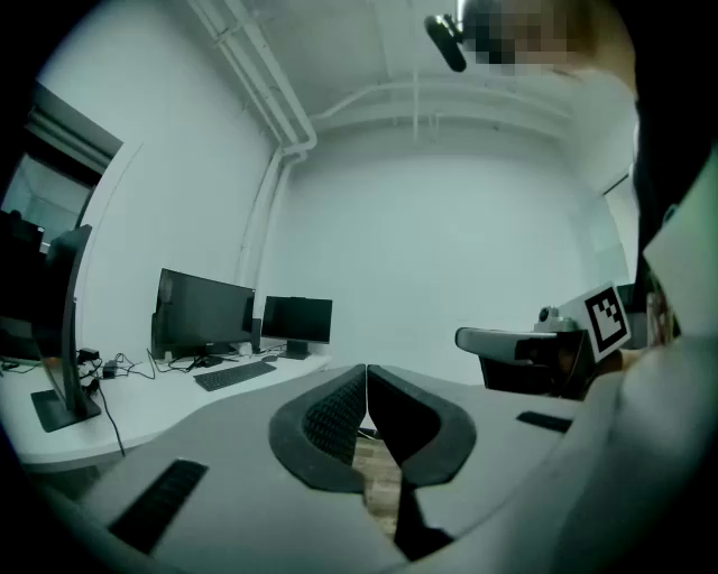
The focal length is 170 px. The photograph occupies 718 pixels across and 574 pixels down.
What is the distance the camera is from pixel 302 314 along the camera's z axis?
1194 mm

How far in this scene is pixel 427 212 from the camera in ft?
4.68

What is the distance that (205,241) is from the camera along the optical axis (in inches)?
34.70

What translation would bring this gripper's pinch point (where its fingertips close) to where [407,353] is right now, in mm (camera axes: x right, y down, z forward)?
(350, 479, 1133)

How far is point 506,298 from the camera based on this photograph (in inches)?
45.04

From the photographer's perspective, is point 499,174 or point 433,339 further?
point 499,174

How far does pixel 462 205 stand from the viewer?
53.97 inches

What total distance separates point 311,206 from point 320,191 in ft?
0.73

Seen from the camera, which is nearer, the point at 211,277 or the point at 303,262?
the point at 211,277

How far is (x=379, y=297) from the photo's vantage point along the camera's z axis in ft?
4.50

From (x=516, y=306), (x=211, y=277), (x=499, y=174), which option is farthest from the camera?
(x=499, y=174)

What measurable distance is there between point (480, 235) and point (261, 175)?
6.850 ft

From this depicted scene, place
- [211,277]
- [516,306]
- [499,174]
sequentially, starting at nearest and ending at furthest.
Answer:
[211,277] < [516,306] < [499,174]

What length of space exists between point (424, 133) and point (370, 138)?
691 mm

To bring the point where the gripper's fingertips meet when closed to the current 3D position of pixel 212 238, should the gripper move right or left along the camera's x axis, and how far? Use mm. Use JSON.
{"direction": "left", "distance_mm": 1042}

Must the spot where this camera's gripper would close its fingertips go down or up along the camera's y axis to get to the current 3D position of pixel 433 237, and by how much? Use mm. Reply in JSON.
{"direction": "up", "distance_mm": 475}

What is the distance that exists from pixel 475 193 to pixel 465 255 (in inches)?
27.70

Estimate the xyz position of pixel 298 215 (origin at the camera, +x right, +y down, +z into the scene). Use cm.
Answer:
(-68.2, -76.1, 170.4)

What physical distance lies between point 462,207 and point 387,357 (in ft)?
4.90

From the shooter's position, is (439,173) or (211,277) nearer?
(211,277)

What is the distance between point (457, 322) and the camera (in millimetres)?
1209

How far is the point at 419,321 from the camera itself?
1.27m

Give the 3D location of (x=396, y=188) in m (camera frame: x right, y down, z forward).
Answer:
(0.347, -0.969, 1.540)

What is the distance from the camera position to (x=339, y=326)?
1.39 m

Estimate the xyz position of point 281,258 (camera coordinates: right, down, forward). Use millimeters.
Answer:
(-827, -280, 1628)

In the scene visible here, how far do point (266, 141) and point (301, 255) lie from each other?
49.22 inches

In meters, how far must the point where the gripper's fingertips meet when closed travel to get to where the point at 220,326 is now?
1.09
